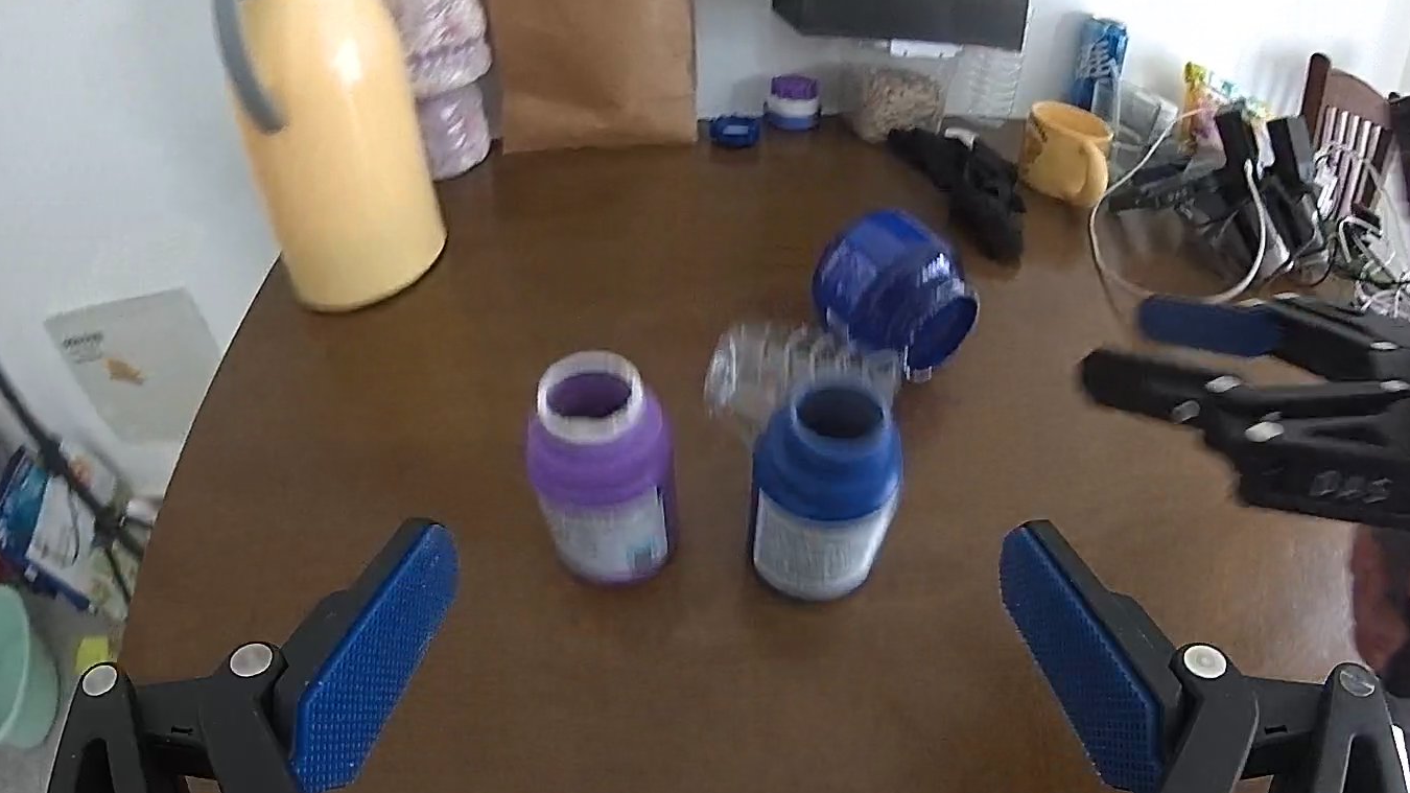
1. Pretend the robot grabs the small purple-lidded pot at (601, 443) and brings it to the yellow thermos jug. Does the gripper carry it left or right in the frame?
Left
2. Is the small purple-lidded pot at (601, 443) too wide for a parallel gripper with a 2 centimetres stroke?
Yes
